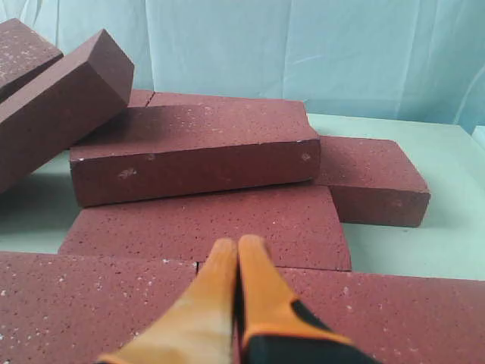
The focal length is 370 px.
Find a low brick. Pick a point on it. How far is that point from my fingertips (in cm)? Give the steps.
Where the fingertips would meet: pixel (238, 265), depth ~ 12.0 cm
Low brick: pixel (295, 218), depth ~ 34.8 cm
Ahead = object depth - fingertip depth = 34.8 - 12.0 = 22.8 cm
Right of the fingertips ~ 5.2 cm
Down from the fingertips ~ 1.7 cm
Distance = sqrt(ahead**2 + right**2 + down**2) = sqrt(22.8**2 + 5.2**2 + 1.7**2) = 23.4 cm
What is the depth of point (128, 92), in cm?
35.5
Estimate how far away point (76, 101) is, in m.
0.320
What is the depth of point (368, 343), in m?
0.227
